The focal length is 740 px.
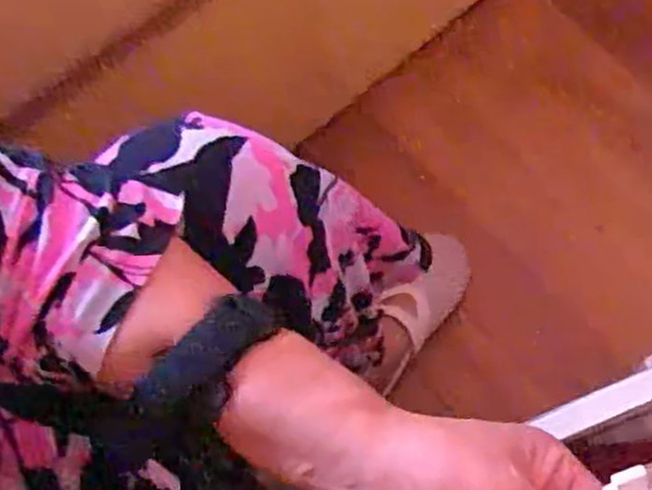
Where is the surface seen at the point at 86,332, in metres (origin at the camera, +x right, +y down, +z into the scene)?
(-0.096, 0.039, 0.335)

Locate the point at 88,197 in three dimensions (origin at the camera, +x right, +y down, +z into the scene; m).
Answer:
(-0.096, -0.016, 0.353)

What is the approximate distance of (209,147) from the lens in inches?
16.34

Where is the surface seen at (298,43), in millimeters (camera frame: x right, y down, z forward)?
(-17, -175, 733)

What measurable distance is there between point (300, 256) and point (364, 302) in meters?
0.171

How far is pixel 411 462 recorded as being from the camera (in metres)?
0.287

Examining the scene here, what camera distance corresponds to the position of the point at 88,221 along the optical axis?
0.341 meters

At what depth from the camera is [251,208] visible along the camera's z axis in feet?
1.337

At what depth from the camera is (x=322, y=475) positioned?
0.305m

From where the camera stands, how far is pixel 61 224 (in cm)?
34.4

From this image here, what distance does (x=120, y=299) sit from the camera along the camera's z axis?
333mm

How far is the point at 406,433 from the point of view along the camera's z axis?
0.956 ft

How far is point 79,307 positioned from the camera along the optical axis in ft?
1.100
